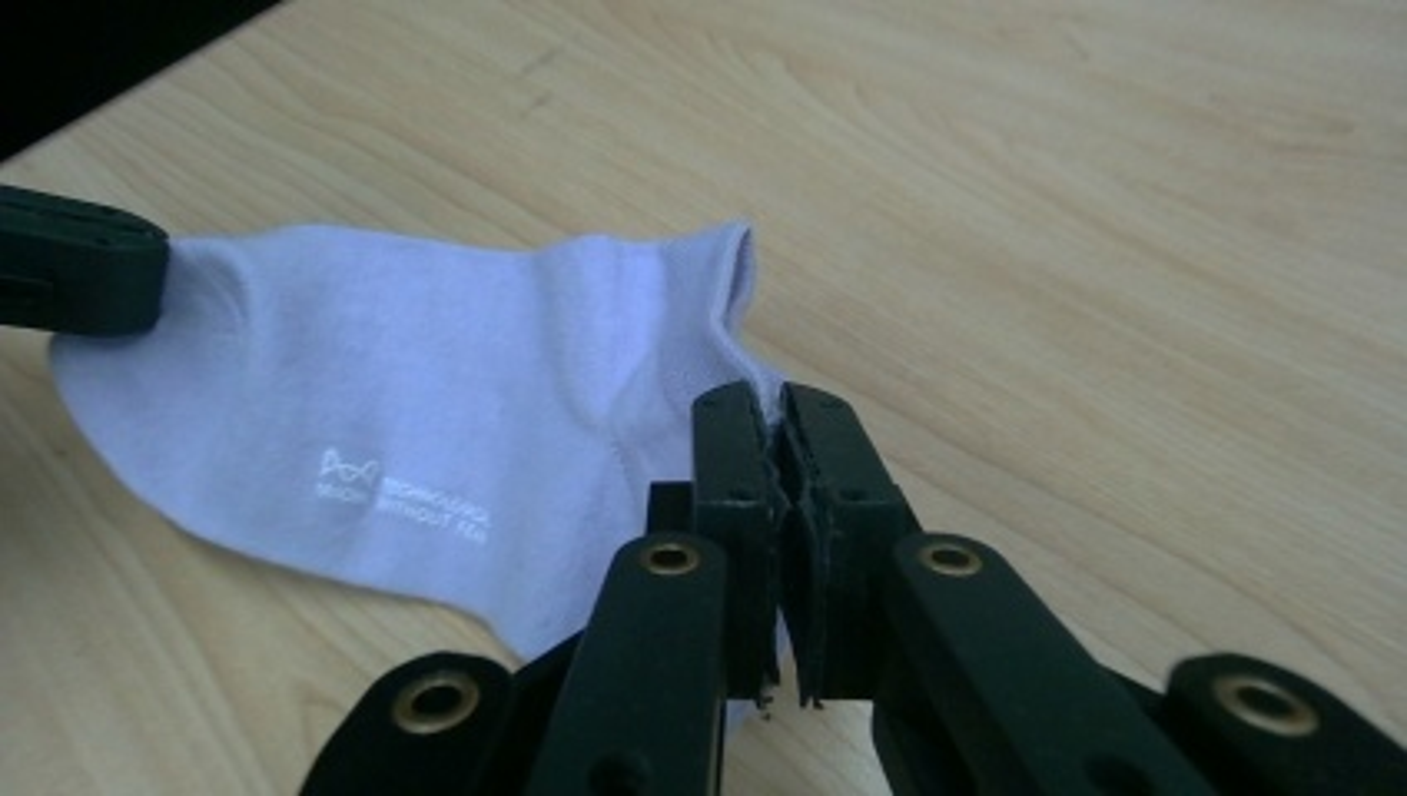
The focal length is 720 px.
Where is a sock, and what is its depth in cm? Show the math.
Location: (389, 409)
Edge pixels: (413, 239), (416, 594)
Size in pixels = √((416 - 413)² + (594 - 239)²) = 355 px
True size ≈ 8.5 cm
Depth = focal length × true size / size in pixels = 720 × 8.5 / 355 = 17.2 cm
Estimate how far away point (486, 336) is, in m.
0.168
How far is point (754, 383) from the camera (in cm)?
11.0
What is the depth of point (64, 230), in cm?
14.4
